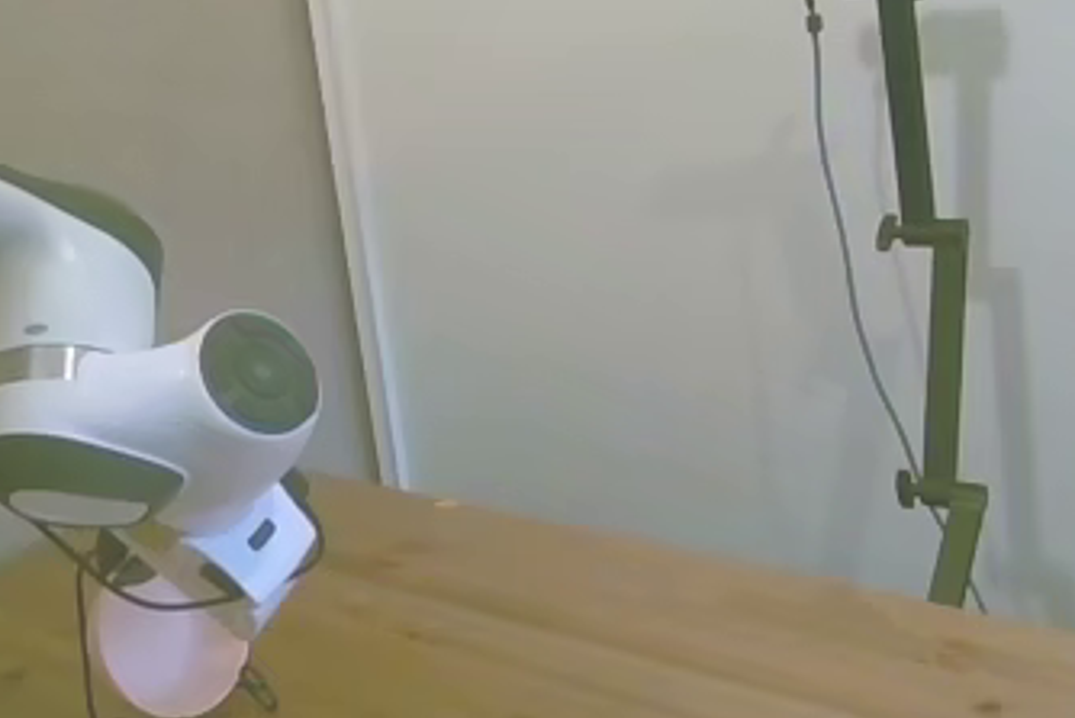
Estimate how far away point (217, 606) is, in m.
0.810
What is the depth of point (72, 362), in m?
0.635
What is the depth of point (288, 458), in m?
0.666
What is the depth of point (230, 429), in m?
0.628
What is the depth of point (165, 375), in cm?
63.1
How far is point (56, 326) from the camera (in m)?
0.644
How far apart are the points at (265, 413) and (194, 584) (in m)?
0.222
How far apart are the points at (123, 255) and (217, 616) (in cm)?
26.6
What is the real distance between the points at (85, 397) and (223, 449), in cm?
7.3
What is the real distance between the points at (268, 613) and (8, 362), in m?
0.245
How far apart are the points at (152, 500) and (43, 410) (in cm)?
7.4
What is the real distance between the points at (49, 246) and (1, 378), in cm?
7.6
